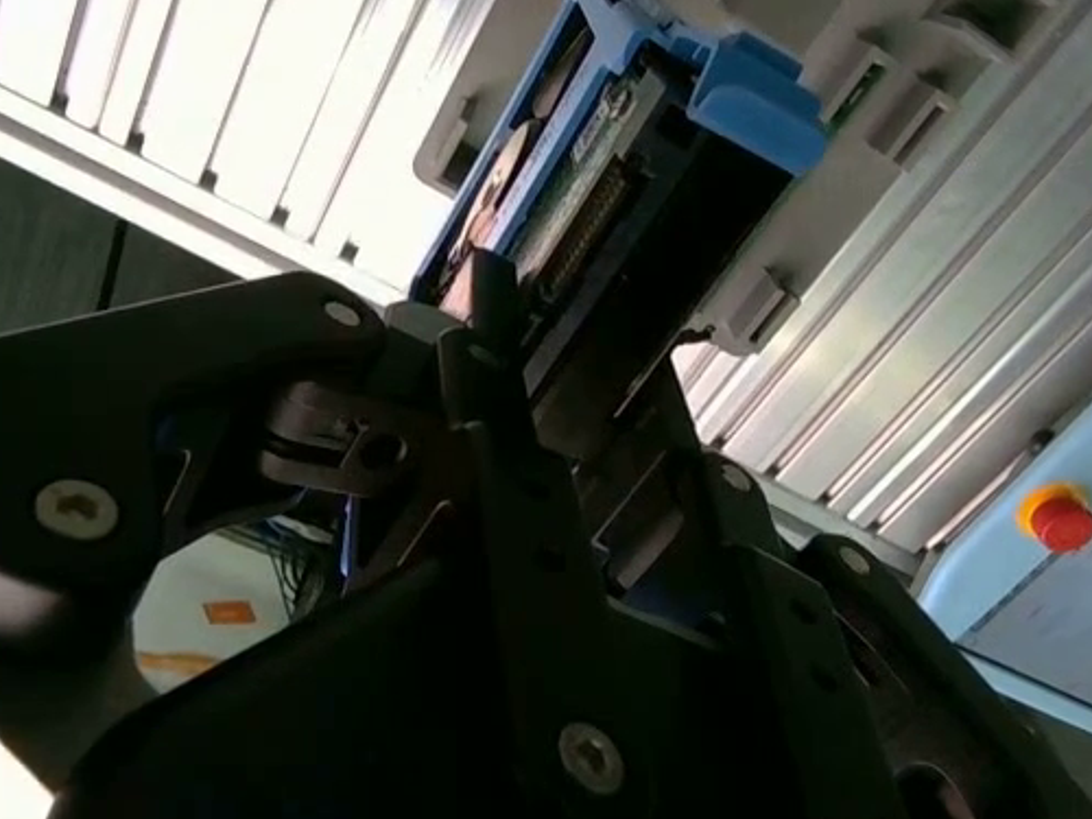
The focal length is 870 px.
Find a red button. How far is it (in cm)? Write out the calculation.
Location: (1060, 520)
Edge pixels: (1039, 487), (1074, 552)
Apparent size = sqrt((1074 - 1039)^2 + (552 - 487)^2) = 74 px
Physical size ≈ 3.8 cm
Distance = focal length * physical size / apparent size = 870 * 3.8 / 74 = 44.7 cm
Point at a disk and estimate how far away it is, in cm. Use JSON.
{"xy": [612, 162], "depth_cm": 13.4}
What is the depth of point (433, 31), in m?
0.40
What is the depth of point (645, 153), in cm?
12.9
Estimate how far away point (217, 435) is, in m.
0.10
